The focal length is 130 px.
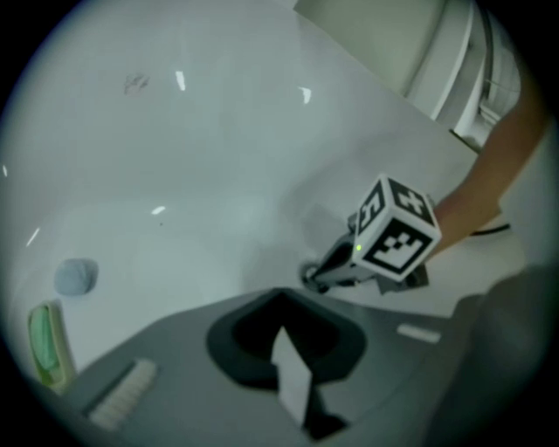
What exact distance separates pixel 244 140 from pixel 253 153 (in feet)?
0.088

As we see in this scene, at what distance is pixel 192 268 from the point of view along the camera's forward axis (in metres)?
0.169

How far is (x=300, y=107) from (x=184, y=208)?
11.02 inches

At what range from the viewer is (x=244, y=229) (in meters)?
0.254

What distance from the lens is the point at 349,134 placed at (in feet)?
0.786

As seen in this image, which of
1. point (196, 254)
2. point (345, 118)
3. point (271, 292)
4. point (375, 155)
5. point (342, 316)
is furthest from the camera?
point (375, 155)

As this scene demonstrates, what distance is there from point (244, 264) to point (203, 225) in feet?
0.333

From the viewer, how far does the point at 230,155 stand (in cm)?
20.3

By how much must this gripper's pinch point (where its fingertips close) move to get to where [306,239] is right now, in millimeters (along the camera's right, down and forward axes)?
(50, -16, 182)

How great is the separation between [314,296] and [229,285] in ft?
0.481

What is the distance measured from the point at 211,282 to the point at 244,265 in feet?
0.192

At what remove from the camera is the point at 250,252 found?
232 millimetres

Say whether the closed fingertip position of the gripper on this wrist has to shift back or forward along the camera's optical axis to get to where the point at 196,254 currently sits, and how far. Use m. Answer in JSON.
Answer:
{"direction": "forward", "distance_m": 0.074}

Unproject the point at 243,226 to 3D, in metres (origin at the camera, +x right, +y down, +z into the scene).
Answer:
(-0.074, 0.007, 0.256)

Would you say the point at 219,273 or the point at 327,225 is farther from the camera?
the point at 327,225

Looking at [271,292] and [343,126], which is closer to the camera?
[271,292]

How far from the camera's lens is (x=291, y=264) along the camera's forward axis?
25.3cm

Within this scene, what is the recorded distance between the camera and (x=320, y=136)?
23.7cm

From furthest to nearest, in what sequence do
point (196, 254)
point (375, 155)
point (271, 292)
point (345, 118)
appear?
1. point (375, 155)
2. point (345, 118)
3. point (196, 254)
4. point (271, 292)

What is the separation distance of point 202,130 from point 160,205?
0.147m

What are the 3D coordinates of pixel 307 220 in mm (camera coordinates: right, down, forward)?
(63, -6, 298)

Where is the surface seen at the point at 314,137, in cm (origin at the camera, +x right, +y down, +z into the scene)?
(6.8, -17.4, 23.5)

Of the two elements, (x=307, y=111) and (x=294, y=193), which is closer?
(x=307, y=111)

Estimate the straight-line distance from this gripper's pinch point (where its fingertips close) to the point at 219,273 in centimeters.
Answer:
12.9

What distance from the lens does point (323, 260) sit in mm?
239

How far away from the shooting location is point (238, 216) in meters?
0.261

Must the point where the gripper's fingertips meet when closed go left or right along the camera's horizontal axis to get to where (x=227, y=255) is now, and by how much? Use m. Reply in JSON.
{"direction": "left", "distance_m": 0.097}
